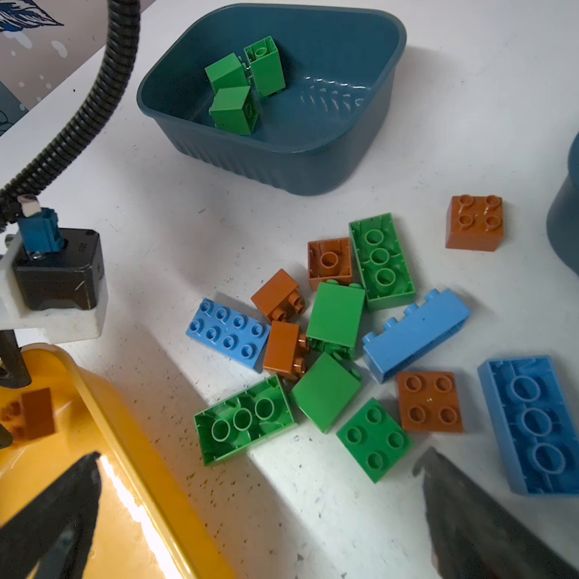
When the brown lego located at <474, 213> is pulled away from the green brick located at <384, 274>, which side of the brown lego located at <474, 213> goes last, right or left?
left
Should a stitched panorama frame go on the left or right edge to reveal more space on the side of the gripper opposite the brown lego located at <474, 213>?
left
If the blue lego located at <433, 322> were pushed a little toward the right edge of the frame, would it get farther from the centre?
yes
